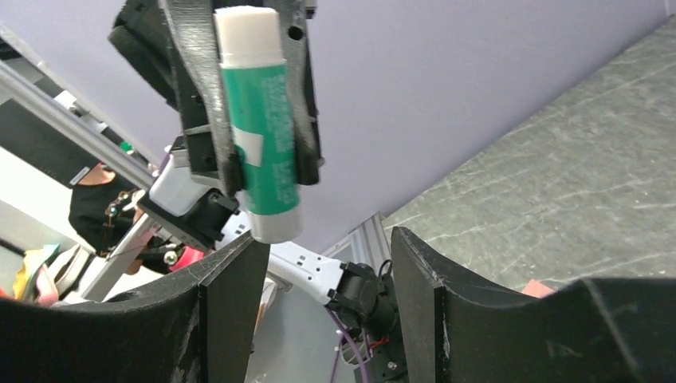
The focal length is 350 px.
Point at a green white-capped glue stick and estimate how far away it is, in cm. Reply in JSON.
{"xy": [247, 24], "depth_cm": 9.4}
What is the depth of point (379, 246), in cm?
77.4
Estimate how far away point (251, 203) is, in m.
0.115
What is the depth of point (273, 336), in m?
0.806
